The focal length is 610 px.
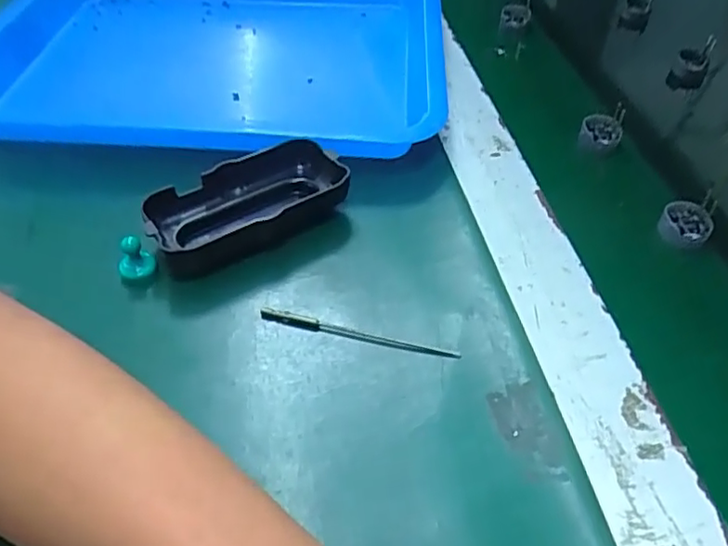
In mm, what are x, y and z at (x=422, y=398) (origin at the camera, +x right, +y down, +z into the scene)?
(26, 56, 268)

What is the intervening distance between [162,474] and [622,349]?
214 millimetres

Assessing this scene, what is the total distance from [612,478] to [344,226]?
0.615 ft

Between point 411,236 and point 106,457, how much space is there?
205 millimetres

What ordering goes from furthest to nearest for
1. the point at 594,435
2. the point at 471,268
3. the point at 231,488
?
the point at 471,268, the point at 594,435, the point at 231,488

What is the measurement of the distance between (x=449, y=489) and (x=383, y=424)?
3.9cm

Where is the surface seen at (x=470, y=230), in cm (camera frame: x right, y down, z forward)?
(6.0, -2.4, 34.0)

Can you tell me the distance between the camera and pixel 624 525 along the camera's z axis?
23.3 cm

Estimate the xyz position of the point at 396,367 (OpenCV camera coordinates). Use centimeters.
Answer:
(1.5, 4.4, 28.2)

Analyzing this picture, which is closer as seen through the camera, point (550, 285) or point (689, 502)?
point (689, 502)

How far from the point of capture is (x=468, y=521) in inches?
9.08

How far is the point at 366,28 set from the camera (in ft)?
1.891

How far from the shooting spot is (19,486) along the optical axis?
0.592ft

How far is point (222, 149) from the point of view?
15.44 inches

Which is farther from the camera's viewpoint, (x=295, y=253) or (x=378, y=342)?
(x=295, y=253)

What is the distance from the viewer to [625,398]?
271mm

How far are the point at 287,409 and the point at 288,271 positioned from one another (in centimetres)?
8.4

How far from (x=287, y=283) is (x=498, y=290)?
0.110 m

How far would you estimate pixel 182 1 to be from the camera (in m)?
0.534

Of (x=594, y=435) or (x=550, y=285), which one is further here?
(x=550, y=285)

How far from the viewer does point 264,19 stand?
599 mm

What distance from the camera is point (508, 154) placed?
399 millimetres

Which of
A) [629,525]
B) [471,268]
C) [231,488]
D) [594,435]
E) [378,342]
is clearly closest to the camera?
[231,488]
